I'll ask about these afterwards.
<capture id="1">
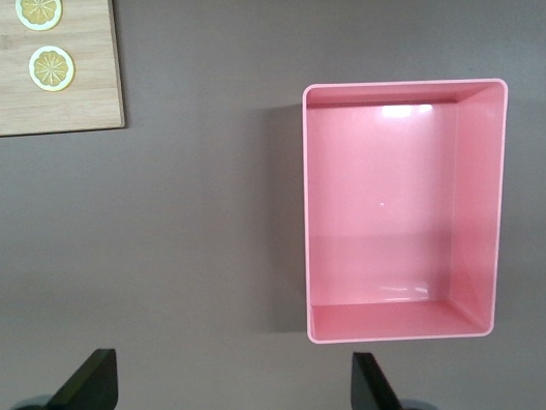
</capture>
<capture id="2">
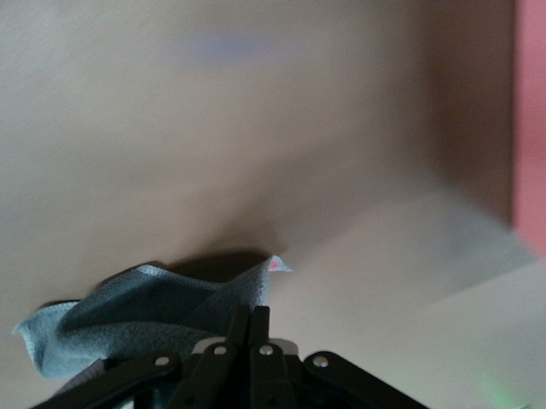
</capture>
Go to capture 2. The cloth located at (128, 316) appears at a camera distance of 22.7cm.
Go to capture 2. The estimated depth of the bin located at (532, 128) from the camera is 20.3cm.
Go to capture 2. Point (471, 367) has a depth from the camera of 36.8cm.
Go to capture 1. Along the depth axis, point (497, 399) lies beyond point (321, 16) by 8.9cm.
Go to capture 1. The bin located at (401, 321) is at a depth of 55.3cm.
